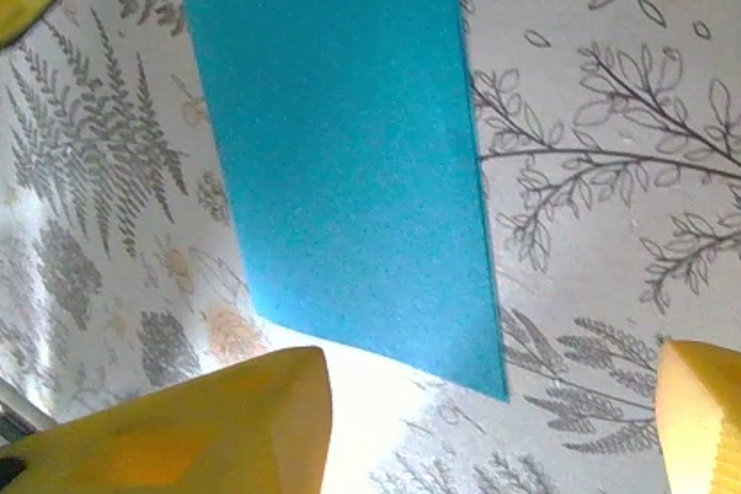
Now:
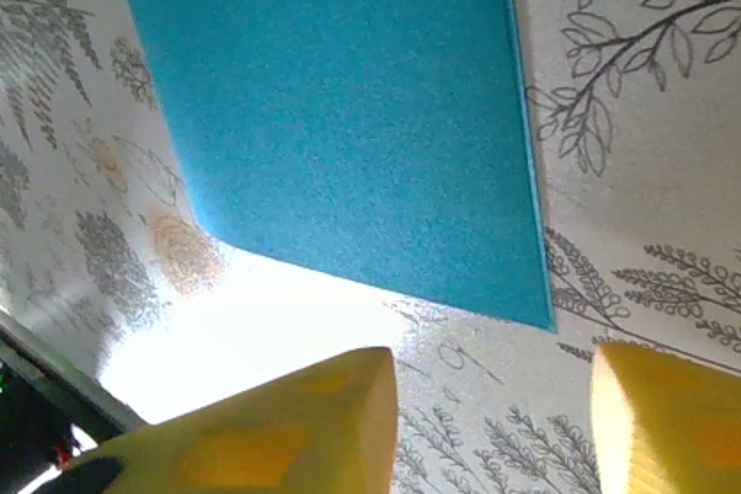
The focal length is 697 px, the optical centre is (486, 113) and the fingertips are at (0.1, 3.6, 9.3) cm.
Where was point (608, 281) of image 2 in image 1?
[553, 346]
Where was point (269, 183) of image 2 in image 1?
[315, 264]
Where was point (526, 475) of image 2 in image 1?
out of view
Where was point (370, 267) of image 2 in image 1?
[392, 341]
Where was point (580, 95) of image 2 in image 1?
[530, 219]
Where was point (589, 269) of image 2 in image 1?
[541, 337]
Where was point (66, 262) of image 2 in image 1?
[122, 358]
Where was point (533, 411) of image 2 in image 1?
[508, 454]
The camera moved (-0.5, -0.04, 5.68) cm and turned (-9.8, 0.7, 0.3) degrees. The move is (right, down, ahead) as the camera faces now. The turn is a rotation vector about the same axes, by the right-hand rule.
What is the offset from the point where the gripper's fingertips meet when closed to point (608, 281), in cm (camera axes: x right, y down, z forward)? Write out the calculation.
In image 1: (553, 346)
Lens distortion: small
Corrected for the turn = (553, 346) rotated by (9.8, -0.7, -0.3) degrees = (543, 219)
Disparity in x = 543 − 608 = -65 px
Pixels from centre = 543 − 486 = 57 px
Depth = (focal length × move right − pixels from centre × move ahead) ÷ disparity = (697 × (-0.5) − 57 × 5.68) ÷ (-65) = (-348.5 − 323.76) ÷ (-65) = -672.26 ÷ (-65) = 10.3 cm
Right of the camera = (x − centre x) × depth ÷ focal length = (608 − 486) × 10.3 ÷ 697 = 1.8 cm
Down from the camera = (y − centre y) × depth ÷ focal length = (281 − 113) × 10.3 ÷ 697 = 2.5 cm
Offset = (right, down, depth) − fingertips = (1.8, 2.5, 10.3) − (0.1, 3.6, 9.3) = (1.7, -1.1, 1.0) cm
Is that point where the fingertips would close? maybe
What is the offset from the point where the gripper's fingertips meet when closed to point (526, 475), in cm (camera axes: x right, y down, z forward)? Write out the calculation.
In image 1: out of view, so can't triangulate
Depth by eye ≈ 13.9 cm
Right of the camera = (x − centre x) × depth ÷ focal length = (526 − 486) × 13.9 ÷ 697 = 0.8 cm
Down from the camera = (y − centre y) × depth ÷ focal length = (475 − 113) × 13.9 ÷ 697 = 7.2 cm
Offset = (right, down, depth) − fingertips = (0.8, 7.2, 13.9) − (0.1, 3.6, 9.3) = (0.7, 3.6, 4.6) cm
Is that point where the fingertips would close? no
